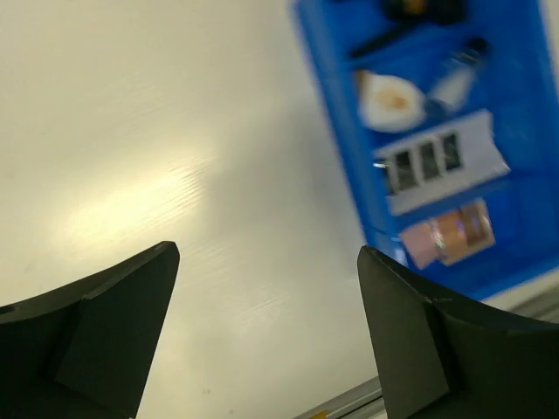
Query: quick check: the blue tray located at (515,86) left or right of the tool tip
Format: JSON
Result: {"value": "right"}
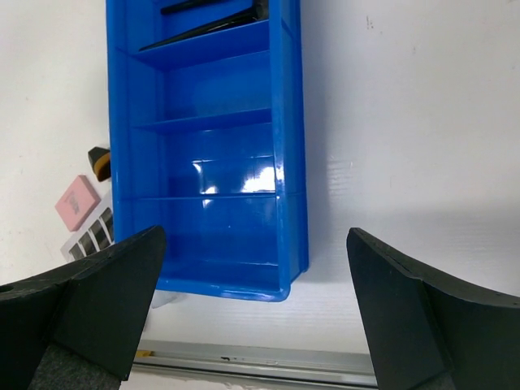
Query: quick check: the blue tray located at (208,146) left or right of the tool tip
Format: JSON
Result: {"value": "left"}
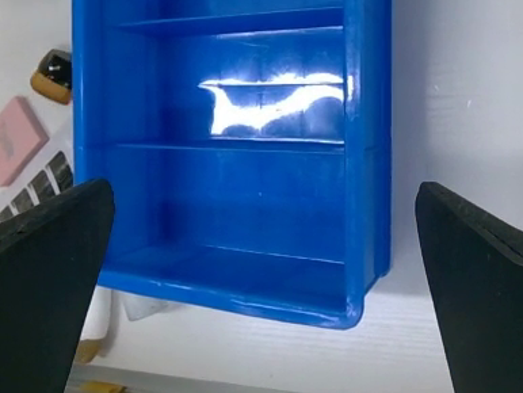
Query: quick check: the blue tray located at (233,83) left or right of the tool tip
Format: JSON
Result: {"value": "left"}
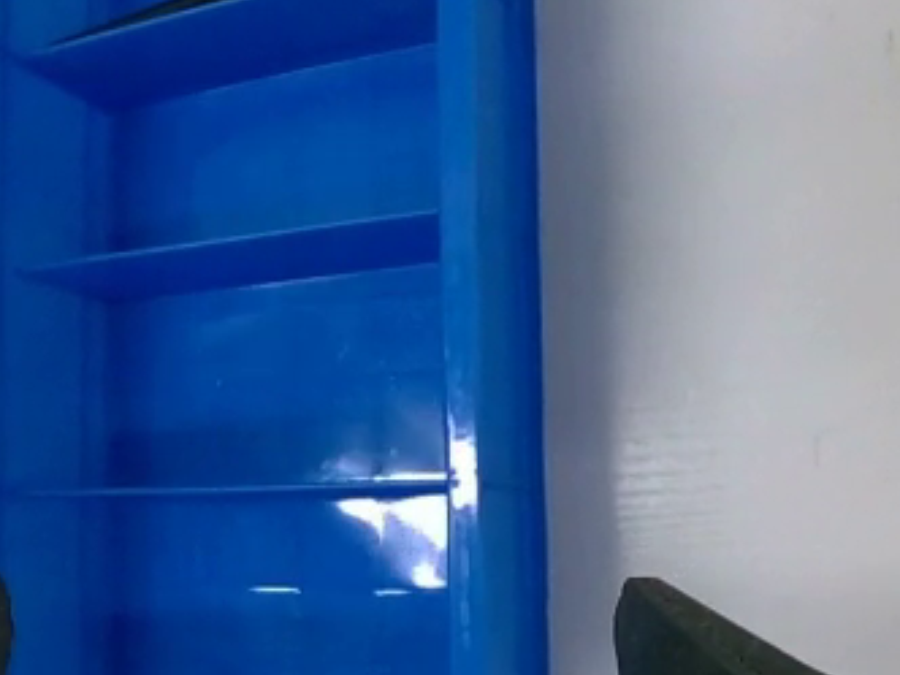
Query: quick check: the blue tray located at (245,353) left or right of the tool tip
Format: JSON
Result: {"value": "left"}
